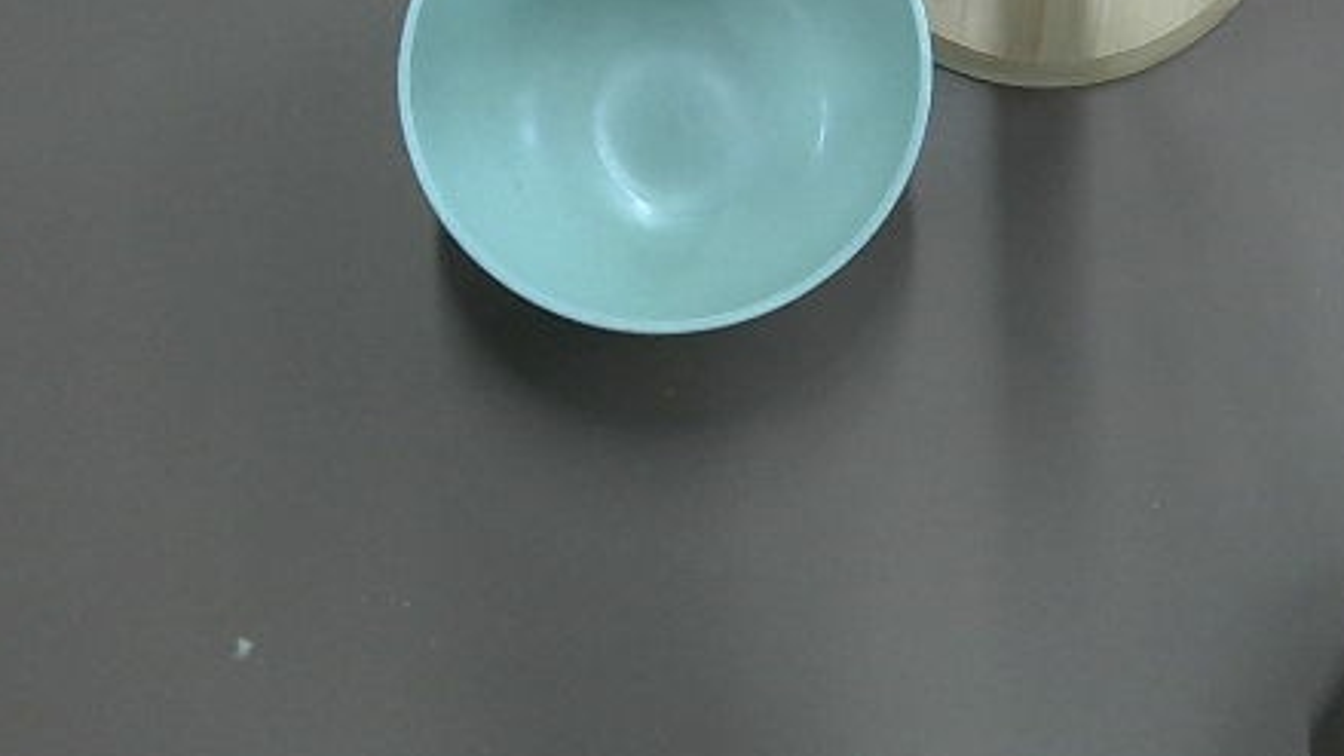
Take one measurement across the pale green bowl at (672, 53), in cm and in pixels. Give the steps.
Real size: about 13.4 cm
Edge pixels: (399, 76), (929, 76)
Size in the image = 929 - 399 = 530 px
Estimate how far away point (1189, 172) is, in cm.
41.7
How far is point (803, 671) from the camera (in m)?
0.39
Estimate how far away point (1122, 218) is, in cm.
41.4
